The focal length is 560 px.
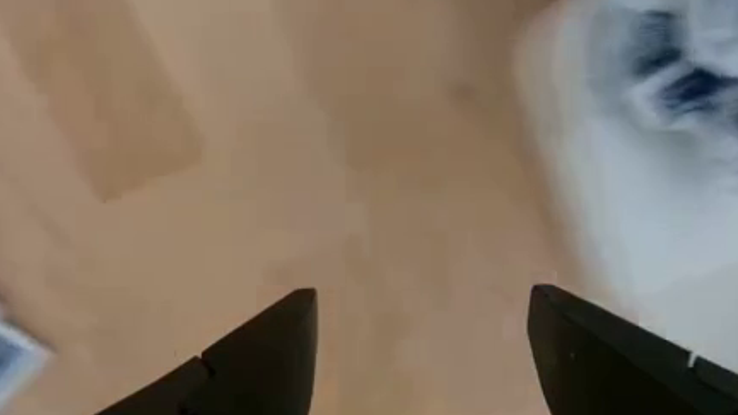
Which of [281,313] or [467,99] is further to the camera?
[467,99]

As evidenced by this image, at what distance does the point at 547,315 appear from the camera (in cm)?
9.6

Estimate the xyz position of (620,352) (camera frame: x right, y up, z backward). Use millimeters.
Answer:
(34, -20, -74)

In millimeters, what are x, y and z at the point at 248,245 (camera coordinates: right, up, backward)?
(-48, -15, -219)

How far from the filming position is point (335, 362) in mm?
235

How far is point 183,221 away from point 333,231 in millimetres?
59

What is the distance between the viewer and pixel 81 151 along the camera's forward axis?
0.206 m

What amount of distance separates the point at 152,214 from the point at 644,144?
0.192 metres

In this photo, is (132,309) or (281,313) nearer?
(281,313)

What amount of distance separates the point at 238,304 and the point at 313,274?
0.033 metres

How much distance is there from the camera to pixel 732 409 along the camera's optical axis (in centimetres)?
5.9

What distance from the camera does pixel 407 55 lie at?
204 millimetres

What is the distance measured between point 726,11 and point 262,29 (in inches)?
6.60

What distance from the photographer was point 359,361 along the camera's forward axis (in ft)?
0.772

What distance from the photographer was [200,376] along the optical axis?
68 millimetres

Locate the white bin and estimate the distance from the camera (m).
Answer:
(723, 57), 0.202 m

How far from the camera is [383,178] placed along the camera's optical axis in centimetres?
21.6
